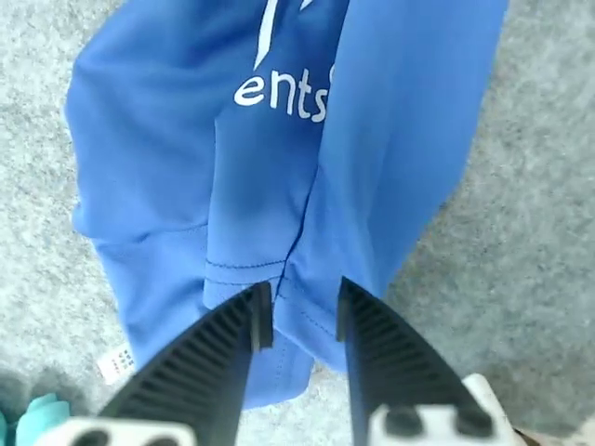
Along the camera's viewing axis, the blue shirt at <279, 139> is 7 in out.
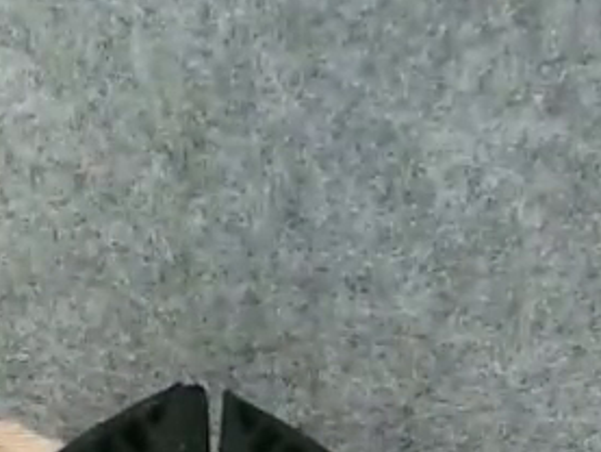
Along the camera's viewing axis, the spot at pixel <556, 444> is 9 in out.
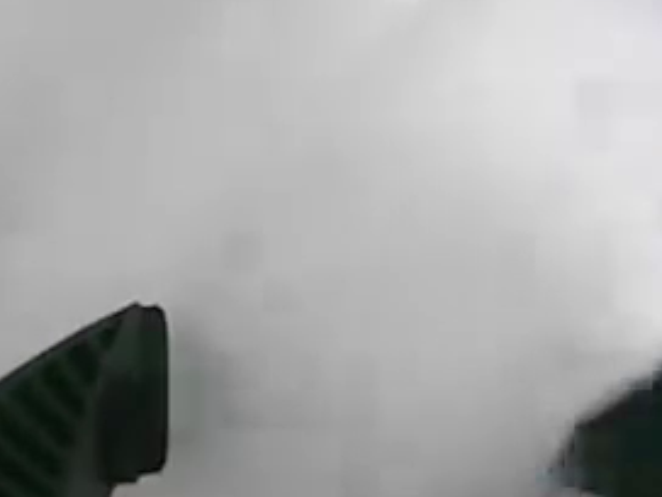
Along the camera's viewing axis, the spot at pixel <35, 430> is 4 in out.
